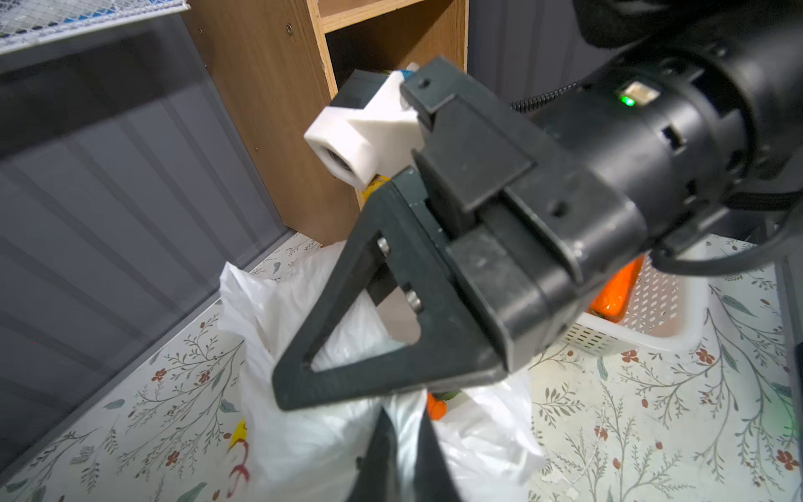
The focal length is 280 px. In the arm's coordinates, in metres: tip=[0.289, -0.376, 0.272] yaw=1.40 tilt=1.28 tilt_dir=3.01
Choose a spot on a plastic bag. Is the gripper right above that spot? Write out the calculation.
Plastic bag: at (322, 452)
Going straight down, the gripper lands at: (399, 414)
Offset right in the image ≈ -0.028 m
Offset up in the image ≈ -0.006 m
Image right, in the arm's axes = (cos(yaw), sin(yaw)) = (cos(1.40), sin(1.40)) = (0.170, 0.985)
Image up, in the arm's axes = (-sin(yaw), cos(yaw)) = (-0.985, 0.170)
Move = offset right × image right + offset up × image up = -0.028 × (0.170, 0.985) + (-0.006) × (-0.985, 0.170) = (0.001, -0.029) m
Target = tip + move = (0.289, -0.376) + (0.001, -0.029) = (0.290, -0.405) m
Length of the move = √(0.001² + (-0.029)²) = 0.029 m
Lined up (within 0.02 m)? 0.029 ≥ 0.02, so no
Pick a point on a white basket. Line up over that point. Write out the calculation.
White basket: at (662, 323)
Going straight down, the gripper lands at: (399, 414)
Offset right in the image ≈ 0.236 m
Offset up in the image ≈ 0.119 m
Image right, in the arm's axes = (cos(yaw), sin(yaw)) = (cos(1.40), sin(1.40)) = (0.170, 0.985)
Image up, in the arm's axes = (-sin(yaw), cos(yaw)) = (-0.985, 0.170)
Move = offset right × image right + offset up × image up = 0.236 × (0.170, 0.985) + 0.119 × (-0.985, 0.170) = (-0.077, 0.253) m
Target = tip + move = (0.289, -0.376) + (-0.077, 0.253) = (0.212, -0.123) m
Length of the move = √((-0.077)² + 0.253²) = 0.264 m
Lined up before moving (within 0.02 m)? 0.264 ≥ 0.02, so no
